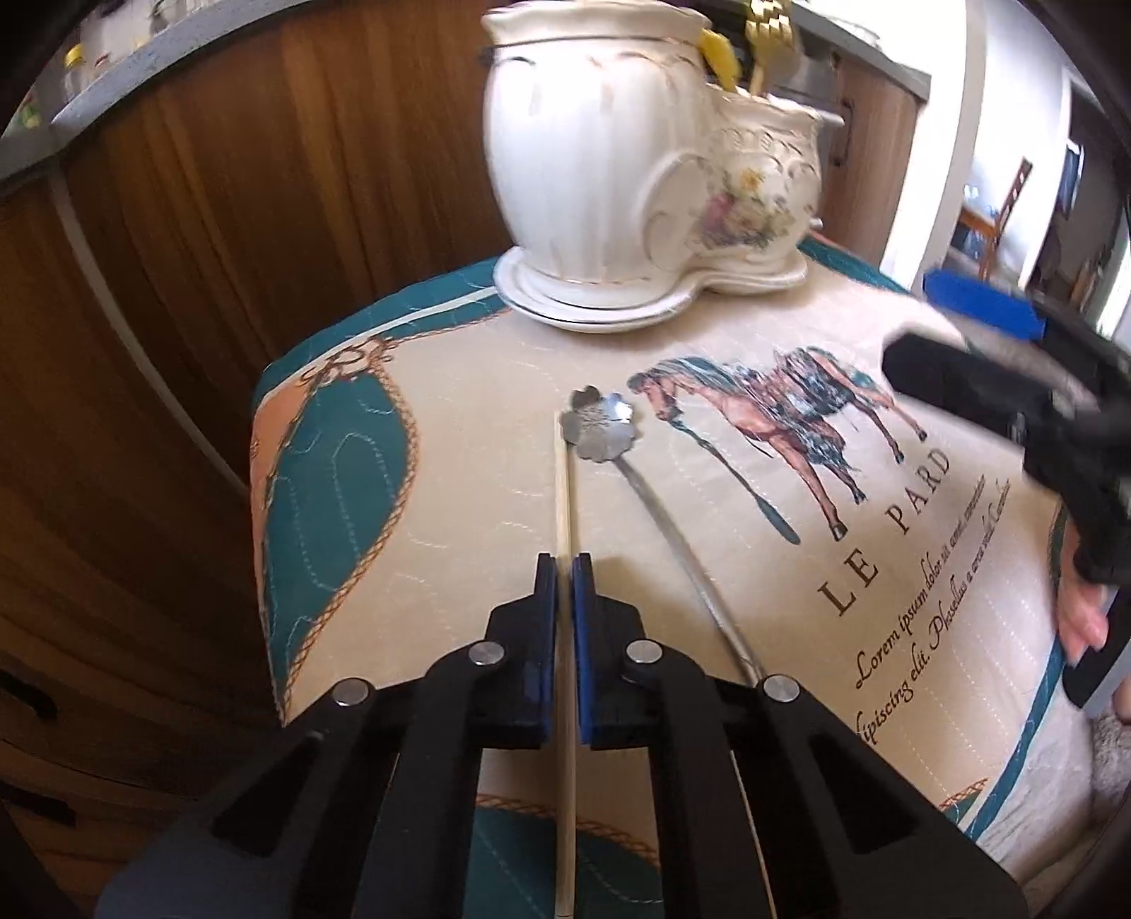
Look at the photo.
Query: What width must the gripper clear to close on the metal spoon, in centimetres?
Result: For the metal spoon, the width is 2.8cm.
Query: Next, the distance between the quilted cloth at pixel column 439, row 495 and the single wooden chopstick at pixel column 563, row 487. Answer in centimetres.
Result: Taking depth into account, the quilted cloth and the single wooden chopstick are 4.3cm apart.
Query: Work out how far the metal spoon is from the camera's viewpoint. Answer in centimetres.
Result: The picture puts the metal spoon at a depth of 15.8cm.
